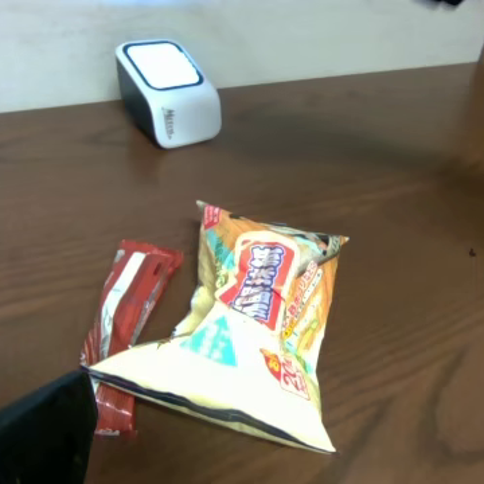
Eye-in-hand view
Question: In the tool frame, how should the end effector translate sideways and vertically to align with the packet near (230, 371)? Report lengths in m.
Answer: 0.036 left / 0.091 down

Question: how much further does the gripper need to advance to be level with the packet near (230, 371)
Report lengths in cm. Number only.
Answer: 10.7

